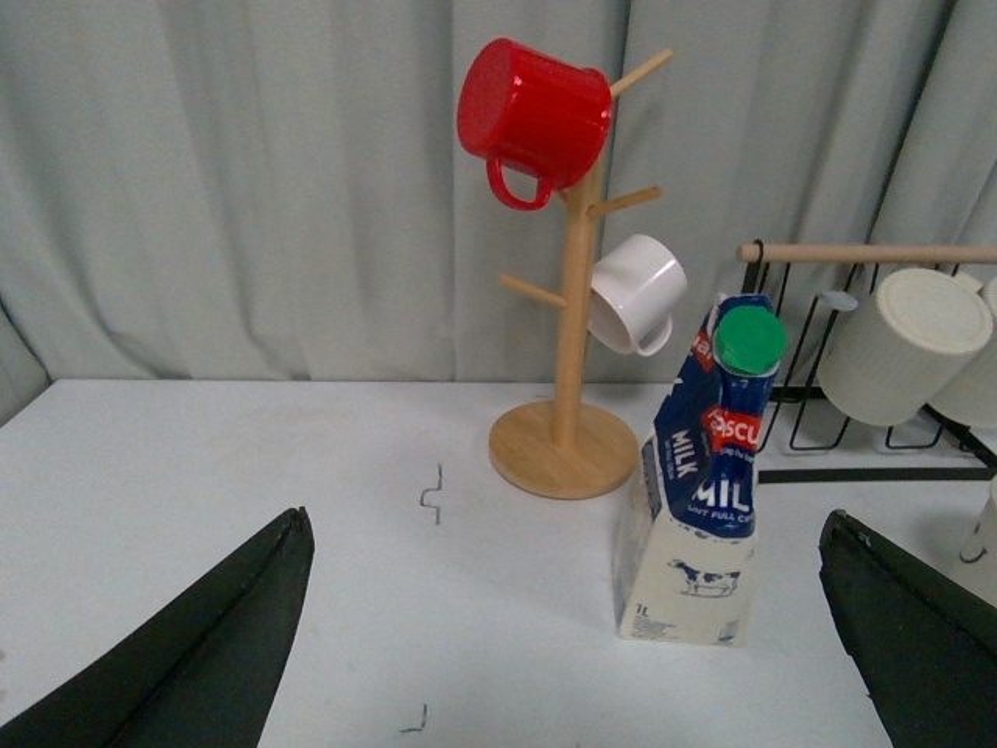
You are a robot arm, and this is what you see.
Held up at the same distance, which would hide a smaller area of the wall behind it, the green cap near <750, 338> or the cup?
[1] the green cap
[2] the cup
[1]
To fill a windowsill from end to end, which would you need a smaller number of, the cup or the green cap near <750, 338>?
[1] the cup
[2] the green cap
[1]
